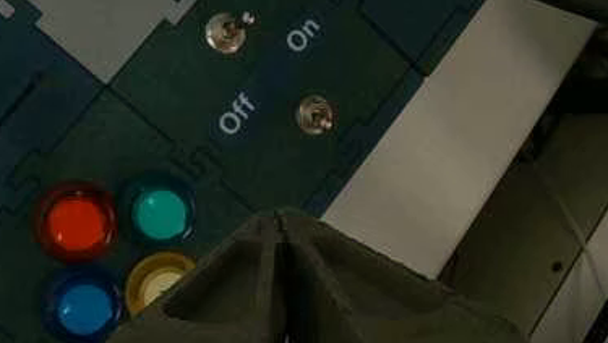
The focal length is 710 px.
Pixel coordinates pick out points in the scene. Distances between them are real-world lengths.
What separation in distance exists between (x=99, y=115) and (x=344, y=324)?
0.692 ft

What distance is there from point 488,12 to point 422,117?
8.1cm

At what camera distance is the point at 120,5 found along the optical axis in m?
0.28

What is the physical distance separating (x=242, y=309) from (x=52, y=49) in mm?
210

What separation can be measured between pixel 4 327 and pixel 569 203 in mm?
480

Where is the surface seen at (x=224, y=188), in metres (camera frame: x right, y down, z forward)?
(-0.035, 0.007, 0.302)

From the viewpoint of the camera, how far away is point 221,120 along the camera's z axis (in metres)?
0.30

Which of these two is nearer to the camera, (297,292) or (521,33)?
(297,292)

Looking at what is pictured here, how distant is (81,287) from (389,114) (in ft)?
0.51

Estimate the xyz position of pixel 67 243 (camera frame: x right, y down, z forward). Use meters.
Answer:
(-0.092, 0.028, 0.269)

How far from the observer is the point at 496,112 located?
0.46 metres

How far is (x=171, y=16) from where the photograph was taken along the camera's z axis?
28.6cm

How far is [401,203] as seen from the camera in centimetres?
43.5

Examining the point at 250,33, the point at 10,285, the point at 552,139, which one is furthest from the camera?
the point at 552,139

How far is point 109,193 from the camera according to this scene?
28.3cm

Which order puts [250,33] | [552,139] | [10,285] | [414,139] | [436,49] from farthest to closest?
[552,139] → [414,139] → [436,49] → [250,33] → [10,285]

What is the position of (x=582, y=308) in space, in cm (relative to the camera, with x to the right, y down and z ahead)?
(21.6, 10.6, 58.2)

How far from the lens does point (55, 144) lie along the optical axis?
0.27 m

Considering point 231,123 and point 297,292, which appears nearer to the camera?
point 297,292

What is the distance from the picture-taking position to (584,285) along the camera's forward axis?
58.3 centimetres

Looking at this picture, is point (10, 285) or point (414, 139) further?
point (414, 139)

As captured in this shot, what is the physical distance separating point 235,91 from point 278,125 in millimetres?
24

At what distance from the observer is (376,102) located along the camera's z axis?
326 millimetres
